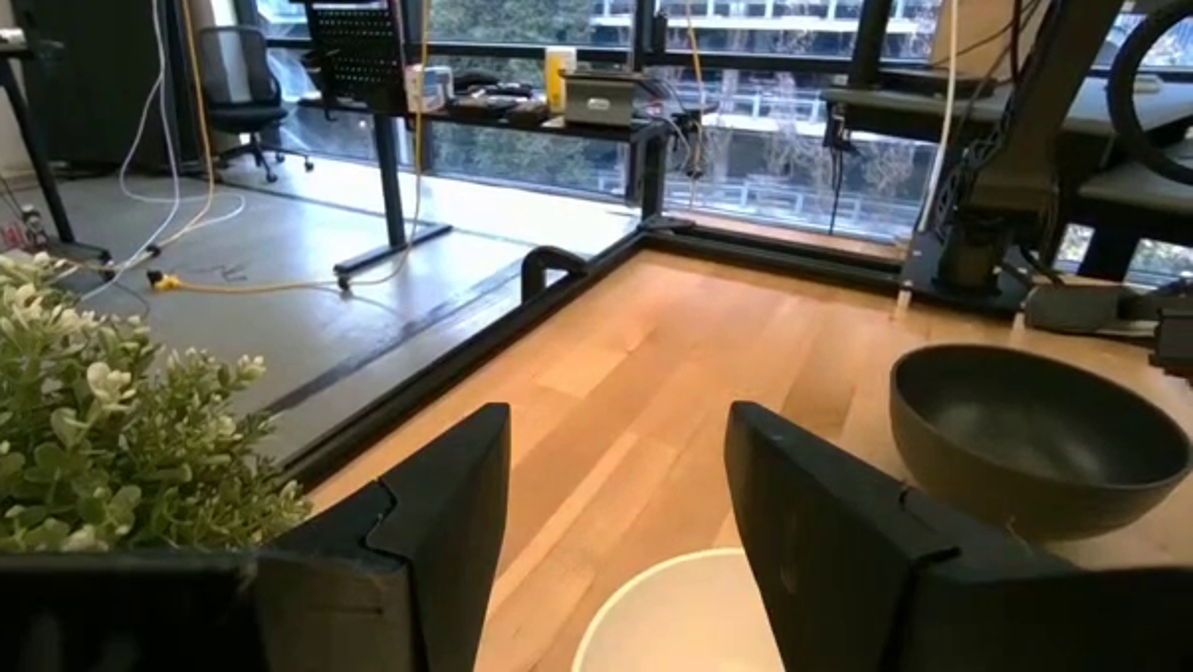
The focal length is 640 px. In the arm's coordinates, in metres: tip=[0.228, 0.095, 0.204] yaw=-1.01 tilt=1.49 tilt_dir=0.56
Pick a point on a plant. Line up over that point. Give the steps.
Plant: at (90, 447)
Where the gripper would land: below the image
Gap right in the image ≈ -0.142 m
Gap up in the image ≈ 0.055 m
Image right, in the arm's axes = (cos(yaw), sin(yaw)) = (cos(-1.01), sin(-1.01)) = (0.532, -0.847)
Image up, in the arm's axes = (-sin(yaw), cos(yaw)) = (0.847, 0.532)
Move = gap right × image right + gap up × image up = -0.142 × (0.532, -0.847) + 0.055 × (0.847, 0.532) = (-0.029, 0.150) m
Target = tip + move = (0.228, 0.095) + (-0.029, 0.150) = (0.199, 0.245) m
Distance to move = √((-0.029)² + 0.150²) = 0.153 m
Lined up before the move (within 0.02 m)? 0.153 ≥ 0.02, so no
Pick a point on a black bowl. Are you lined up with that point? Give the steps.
Black bowl: at (1037, 445)
Where the gripper would land: below the image
Gap right in the image ≈ 0.307 m
Gap up in the image ≈ 0.257 m
Image right, in the arm's axes = (cos(yaw), sin(yaw)) = (cos(-1.01), sin(-1.01)) = (0.532, -0.847)
Image up, in the arm's axes = (-sin(yaw), cos(yaw)) = (0.847, 0.532)
Move = gap right × image right + gap up × image up = 0.307 × (0.532, -0.847) + 0.257 × (0.847, 0.532) = (0.381, -0.123) m
Target = tip + move = (0.228, 0.095) + (0.381, -0.123) = (0.609, -0.028) m
Distance to move = √(0.381² + (-0.123)²) = 0.400 m
Lined up (within 0.02 m)? 0.400 ≥ 0.02, so no
